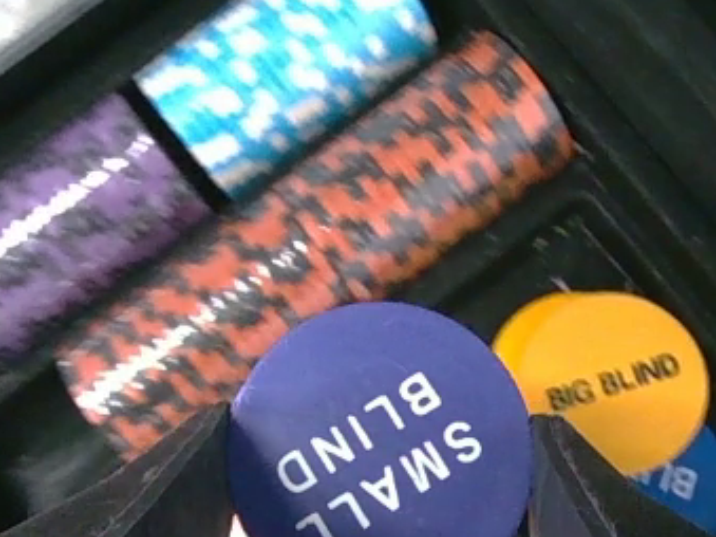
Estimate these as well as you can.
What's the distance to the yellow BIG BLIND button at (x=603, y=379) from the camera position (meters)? 0.230
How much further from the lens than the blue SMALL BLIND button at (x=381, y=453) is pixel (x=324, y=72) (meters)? 0.093
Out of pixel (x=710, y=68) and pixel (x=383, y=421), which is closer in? pixel (x=383, y=421)
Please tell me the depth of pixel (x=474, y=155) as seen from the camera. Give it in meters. 0.219
